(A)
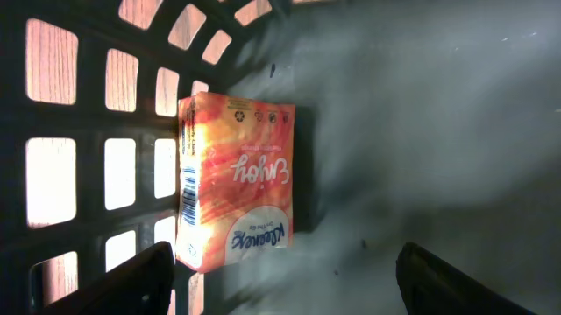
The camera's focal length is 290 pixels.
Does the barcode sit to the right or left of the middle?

left

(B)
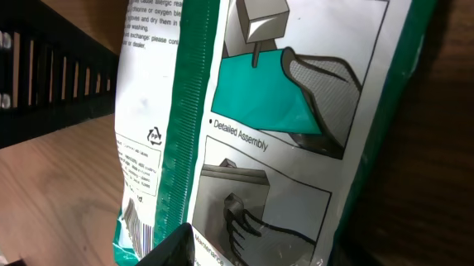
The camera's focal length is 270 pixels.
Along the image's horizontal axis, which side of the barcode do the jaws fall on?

right

